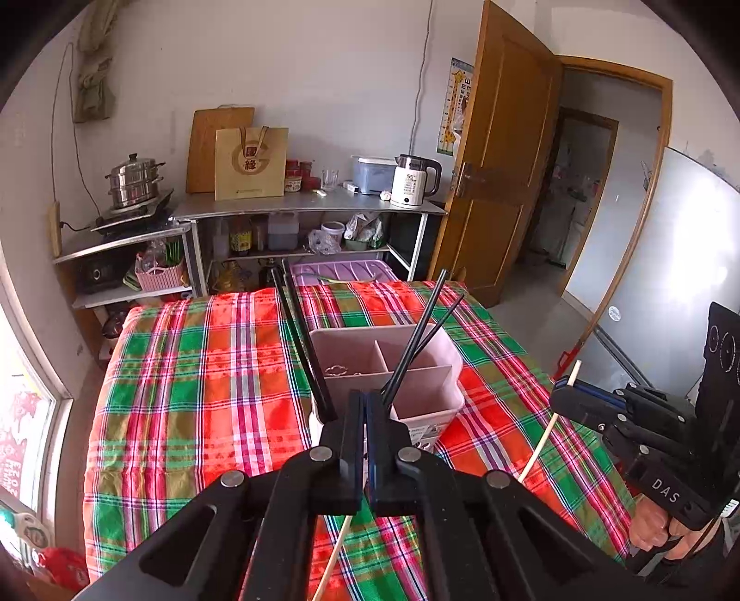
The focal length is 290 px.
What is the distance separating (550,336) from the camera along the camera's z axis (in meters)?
1.88

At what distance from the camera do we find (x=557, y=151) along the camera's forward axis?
2.19 m

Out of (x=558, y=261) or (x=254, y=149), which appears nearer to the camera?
(x=254, y=149)

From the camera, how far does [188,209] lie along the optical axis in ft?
2.98

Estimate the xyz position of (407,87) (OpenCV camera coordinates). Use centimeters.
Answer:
(22.5, -131.3, 116.5)

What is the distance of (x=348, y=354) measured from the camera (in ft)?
0.99

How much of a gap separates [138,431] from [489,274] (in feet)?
6.32

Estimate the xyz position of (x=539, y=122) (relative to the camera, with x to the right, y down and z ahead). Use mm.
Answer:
(1016, -1185, 1121)

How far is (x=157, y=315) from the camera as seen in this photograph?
1.454 feet

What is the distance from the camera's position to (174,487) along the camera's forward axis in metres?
0.23

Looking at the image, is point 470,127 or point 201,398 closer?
point 201,398

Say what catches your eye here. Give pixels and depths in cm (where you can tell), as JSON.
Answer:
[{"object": "purple bin lid", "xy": [342, 270], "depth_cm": 145.3}, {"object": "pale wooden chopstick", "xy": [539, 446]}, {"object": "steel steamer pot", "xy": [134, 180]}, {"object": "plaid-covered table", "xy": [185, 370], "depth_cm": 36.7}, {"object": "metal shelf", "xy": [301, 208], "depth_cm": 101.5}, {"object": "white kettle", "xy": [414, 180], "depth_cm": 109.9}]

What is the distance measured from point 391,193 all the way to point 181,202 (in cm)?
96.9

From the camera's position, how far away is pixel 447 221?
1.31 meters

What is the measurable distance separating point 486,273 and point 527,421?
1.54m

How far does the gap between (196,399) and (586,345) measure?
123.0 cm

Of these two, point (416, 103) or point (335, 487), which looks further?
point (416, 103)

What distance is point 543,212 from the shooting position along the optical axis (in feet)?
9.13
